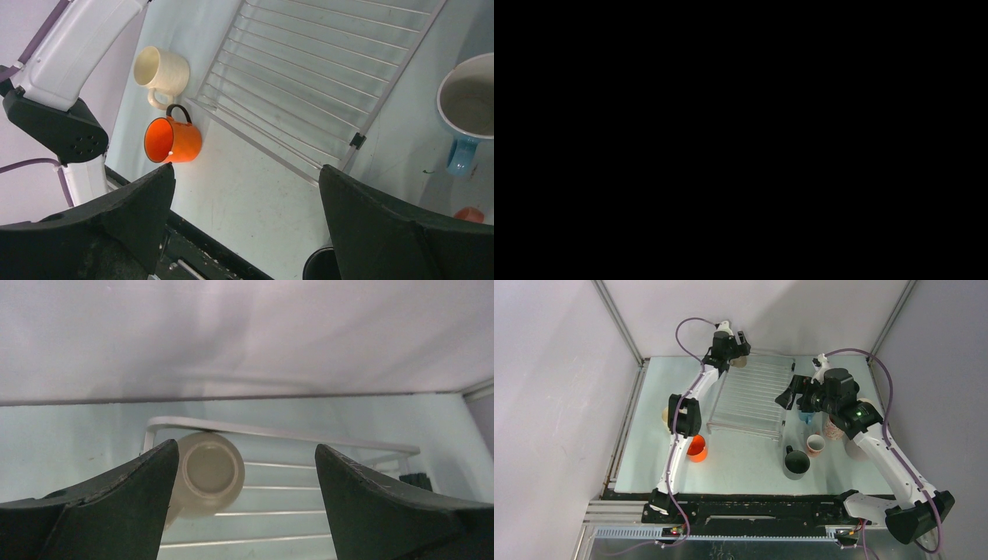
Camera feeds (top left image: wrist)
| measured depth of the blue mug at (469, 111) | 31.0 cm. |
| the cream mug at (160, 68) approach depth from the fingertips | 36.2 cm. |
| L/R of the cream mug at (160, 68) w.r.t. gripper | Left. |
